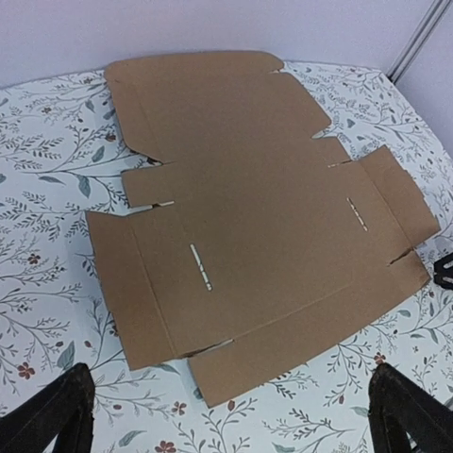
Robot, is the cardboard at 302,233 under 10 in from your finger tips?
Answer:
Nope.
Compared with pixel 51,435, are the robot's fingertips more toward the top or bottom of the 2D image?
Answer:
Top.
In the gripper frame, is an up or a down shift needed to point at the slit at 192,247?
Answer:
Down.
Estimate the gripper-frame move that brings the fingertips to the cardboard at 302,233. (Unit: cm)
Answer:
Right 9.4 cm, down 10.5 cm and forward 31.7 cm.
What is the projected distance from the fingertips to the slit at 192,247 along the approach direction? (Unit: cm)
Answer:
26.7 cm.
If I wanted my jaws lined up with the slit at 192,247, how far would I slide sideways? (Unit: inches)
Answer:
Left 1.8 in.
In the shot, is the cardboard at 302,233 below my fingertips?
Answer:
Nope.
